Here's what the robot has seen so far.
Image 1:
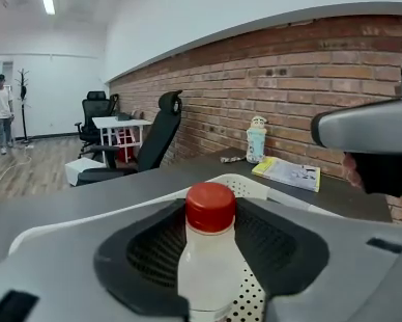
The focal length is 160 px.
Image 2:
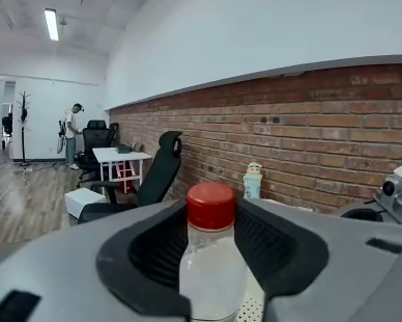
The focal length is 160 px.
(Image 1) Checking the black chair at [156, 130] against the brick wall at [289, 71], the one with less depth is the brick wall.
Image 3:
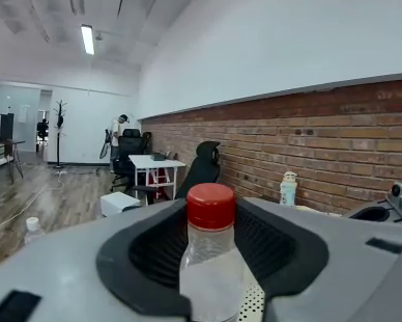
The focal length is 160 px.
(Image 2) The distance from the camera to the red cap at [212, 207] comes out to 111 mm.
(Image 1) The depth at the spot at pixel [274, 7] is 419 mm.
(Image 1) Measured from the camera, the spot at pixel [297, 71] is 563 mm away.
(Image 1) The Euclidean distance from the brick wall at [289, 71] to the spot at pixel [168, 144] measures 772 mm.
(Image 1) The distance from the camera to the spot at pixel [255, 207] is 92 mm.
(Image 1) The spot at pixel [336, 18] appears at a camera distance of 344 mm.
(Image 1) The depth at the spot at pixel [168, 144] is 939 mm.
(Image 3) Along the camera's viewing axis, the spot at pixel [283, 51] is 692 mm out.
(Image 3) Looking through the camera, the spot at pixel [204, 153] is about 1295 mm away.
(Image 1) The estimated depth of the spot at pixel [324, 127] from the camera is 86 mm.
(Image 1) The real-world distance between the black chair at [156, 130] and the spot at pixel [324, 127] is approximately 1153 mm.
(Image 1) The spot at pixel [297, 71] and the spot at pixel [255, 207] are 752 mm apart.
